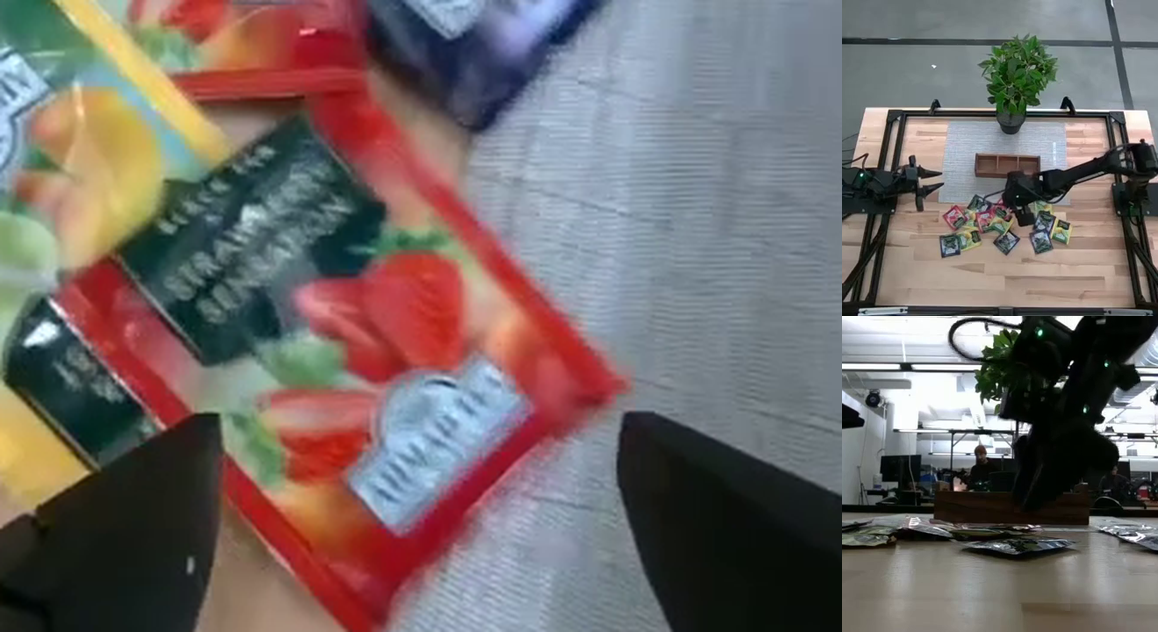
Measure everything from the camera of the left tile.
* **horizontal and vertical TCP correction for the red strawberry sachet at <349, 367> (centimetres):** left by 1.3, up by 0.2
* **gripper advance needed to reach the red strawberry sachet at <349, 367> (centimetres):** 2.0
